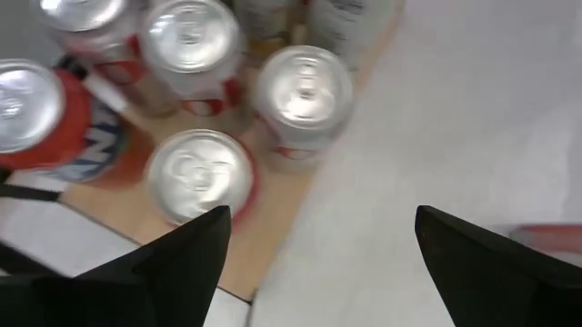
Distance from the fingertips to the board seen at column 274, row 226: 17.4 cm.
